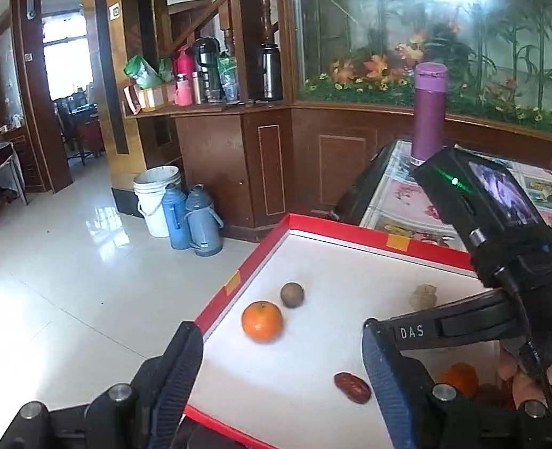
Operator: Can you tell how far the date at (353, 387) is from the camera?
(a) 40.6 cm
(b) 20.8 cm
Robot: b
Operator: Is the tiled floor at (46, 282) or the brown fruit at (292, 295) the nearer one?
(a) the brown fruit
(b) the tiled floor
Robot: a
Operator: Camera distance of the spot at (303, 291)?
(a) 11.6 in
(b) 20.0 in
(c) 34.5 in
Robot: a
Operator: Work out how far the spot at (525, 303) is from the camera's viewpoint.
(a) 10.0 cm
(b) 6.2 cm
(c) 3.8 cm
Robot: a
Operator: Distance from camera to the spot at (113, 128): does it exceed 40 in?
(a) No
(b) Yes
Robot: b
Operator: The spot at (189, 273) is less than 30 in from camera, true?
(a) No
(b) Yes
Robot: a
